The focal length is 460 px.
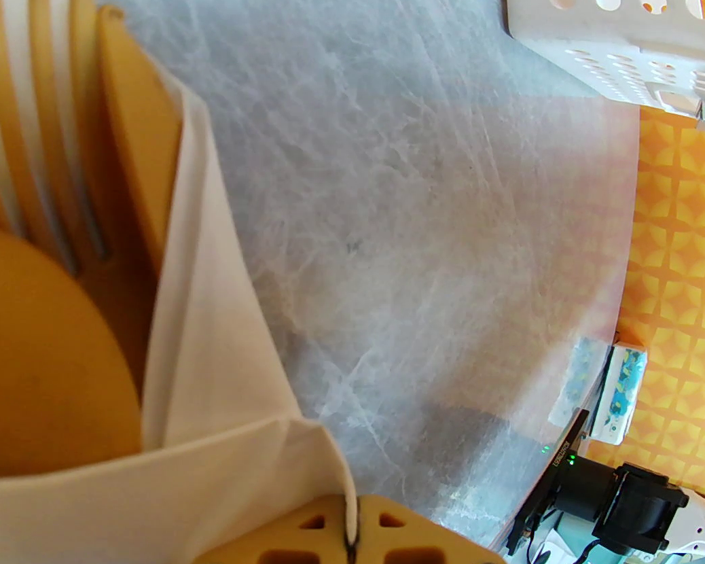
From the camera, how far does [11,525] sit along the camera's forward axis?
0.039 meters

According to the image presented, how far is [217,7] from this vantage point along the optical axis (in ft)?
0.194

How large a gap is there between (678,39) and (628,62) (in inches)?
1.26

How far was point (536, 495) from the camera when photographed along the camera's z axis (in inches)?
14.16

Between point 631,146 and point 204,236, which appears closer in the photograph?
point 204,236

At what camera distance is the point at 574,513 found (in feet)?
1.172

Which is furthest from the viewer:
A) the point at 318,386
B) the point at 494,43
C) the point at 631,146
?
the point at 631,146

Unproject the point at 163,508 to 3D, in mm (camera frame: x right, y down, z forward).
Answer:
(-28, 34, 58)

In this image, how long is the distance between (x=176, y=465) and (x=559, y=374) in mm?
297

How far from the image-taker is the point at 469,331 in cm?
15.3

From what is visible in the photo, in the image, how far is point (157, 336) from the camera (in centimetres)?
5.9

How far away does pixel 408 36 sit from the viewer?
0.312 feet

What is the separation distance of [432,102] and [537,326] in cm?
14.9

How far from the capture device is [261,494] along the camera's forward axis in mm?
74

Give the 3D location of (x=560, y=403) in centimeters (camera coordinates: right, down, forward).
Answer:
(16.9, 9.9, 33.2)

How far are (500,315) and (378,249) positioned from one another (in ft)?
0.294

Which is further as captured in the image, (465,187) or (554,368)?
(554,368)

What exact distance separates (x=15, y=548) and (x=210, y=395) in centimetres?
4.1

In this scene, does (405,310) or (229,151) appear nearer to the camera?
(229,151)

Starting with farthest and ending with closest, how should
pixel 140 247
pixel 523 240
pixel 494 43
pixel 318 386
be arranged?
1. pixel 523 240
2. pixel 494 43
3. pixel 318 386
4. pixel 140 247

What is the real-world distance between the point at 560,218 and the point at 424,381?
0.429 feet

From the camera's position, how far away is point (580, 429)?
439 millimetres

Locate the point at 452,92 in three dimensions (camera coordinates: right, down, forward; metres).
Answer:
(0.027, -0.051, 0.114)
